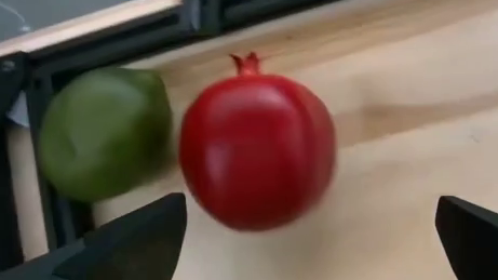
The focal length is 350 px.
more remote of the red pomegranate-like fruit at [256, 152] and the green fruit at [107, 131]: the green fruit
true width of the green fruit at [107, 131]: 0.084 m
